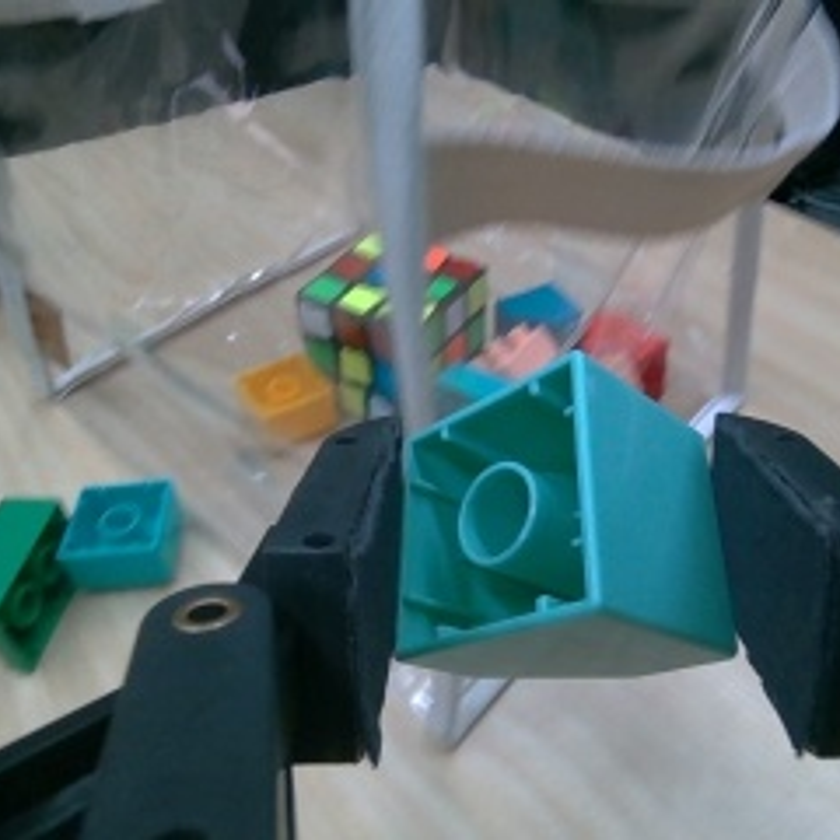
Question: Before the grasp: does the turquoise block @ (120, 547) fit within a 0.8 inches grip aperture? Yes or no?
Answer: no

Question: What is the distance between the camera and the turquoise block @ (120, 547), in inches? Reply in plain English.
Answer: I'd say 9.8 inches.

Question: Give me the depth of the colour cube @ (341, 299). Measure in inches. Reply in plain English.
Answer: 11.7 inches, roughly.

